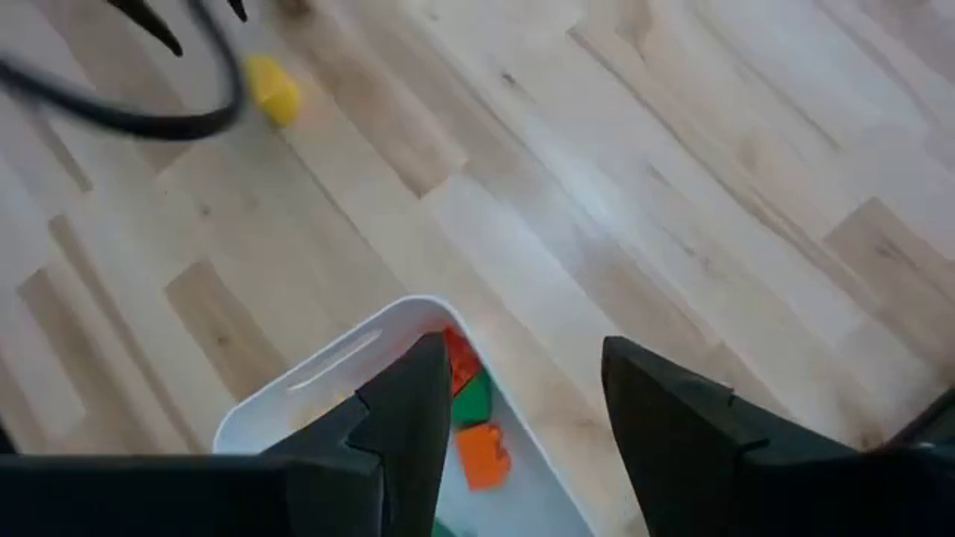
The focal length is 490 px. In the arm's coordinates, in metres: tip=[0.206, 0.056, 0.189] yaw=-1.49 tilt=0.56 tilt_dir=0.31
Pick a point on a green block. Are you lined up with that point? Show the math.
Green block: at (472, 400)
Where the gripper would land: (548, 359)
Offset right in the image ≈ -0.042 m
Offset up in the image ≈ -0.024 m
Image right, in the arm's axes = (cos(yaw), sin(yaw)) = (cos(-1.49), sin(-1.49)) = (0.081, -0.997)
Image up, in the arm's axes = (-sin(yaw), cos(yaw)) = (0.997, 0.081)
Move = offset right · image right + offset up · image up = -0.042 · (0.081, -0.997) + (-0.024) · (0.997, 0.081) = (-0.027, 0.040) m
Target = tip + move = (0.206, 0.056) + (-0.027, 0.040) = (0.179, 0.096) m
Distance to move = √((-0.027)² + 0.040²) = 0.048 m
Lined up (within 0.02 m)? 0.048 ≥ 0.02, so no
